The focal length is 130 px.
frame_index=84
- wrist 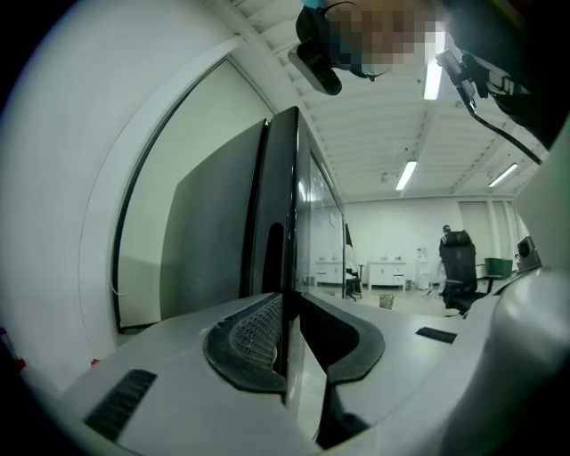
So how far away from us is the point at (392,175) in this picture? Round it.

around 3.0 meters

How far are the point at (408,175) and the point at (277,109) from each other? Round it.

around 3.0 meters

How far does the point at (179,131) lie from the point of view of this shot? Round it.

around 0.6 meters

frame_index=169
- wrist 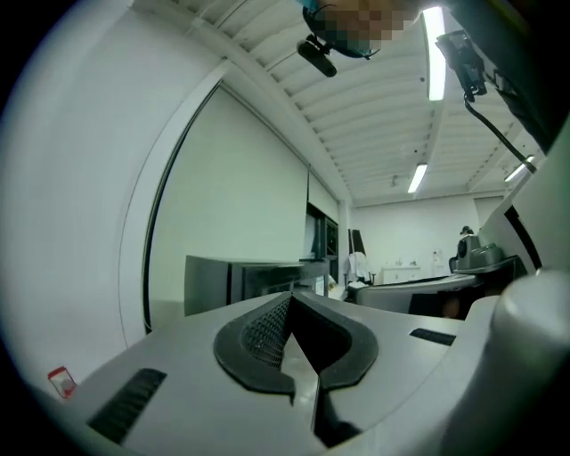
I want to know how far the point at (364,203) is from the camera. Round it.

around 4.1 meters

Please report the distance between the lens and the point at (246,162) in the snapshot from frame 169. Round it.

around 1.2 meters

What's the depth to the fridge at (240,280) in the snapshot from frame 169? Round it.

around 0.2 meters

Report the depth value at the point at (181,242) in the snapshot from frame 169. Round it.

around 0.7 meters

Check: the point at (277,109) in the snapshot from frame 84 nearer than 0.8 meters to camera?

nope

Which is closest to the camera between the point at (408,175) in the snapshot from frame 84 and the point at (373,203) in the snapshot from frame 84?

the point at (408,175) in the snapshot from frame 84

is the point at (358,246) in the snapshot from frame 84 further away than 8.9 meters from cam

nope

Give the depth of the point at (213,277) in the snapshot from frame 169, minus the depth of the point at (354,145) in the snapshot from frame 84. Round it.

-2.1 meters

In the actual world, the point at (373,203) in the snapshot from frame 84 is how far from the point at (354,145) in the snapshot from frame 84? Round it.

around 2.5 meters

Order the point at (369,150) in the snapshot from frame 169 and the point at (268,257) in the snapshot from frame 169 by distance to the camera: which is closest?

the point at (268,257) in the snapshot from frame 169

